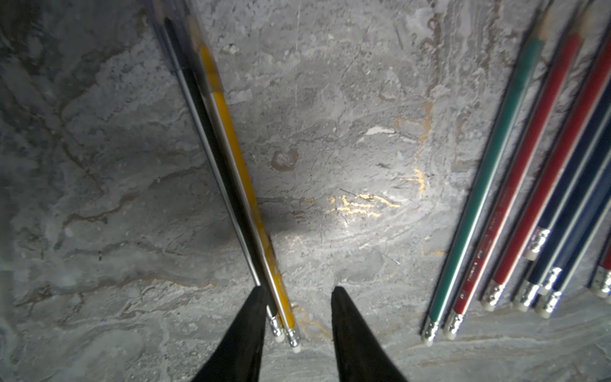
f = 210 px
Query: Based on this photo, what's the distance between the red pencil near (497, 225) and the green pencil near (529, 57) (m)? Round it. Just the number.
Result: 0.08
